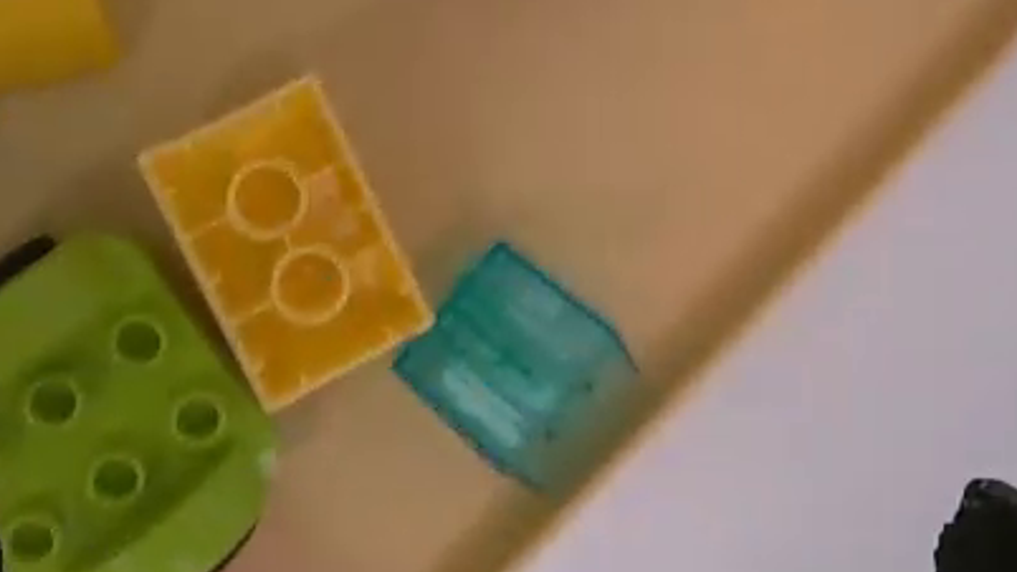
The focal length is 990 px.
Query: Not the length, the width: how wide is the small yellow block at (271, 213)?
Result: The small yellow block at (271, 213): about 3.2 centimeters.
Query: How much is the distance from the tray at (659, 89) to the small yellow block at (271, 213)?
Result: Roughly 8.5 centimeters in a straight line.
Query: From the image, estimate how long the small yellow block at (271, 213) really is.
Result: 4.7 centimeters end to end.
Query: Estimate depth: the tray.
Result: 20.3 centimeters or so.
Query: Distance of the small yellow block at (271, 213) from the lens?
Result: Approximately 16.6 centimeters.
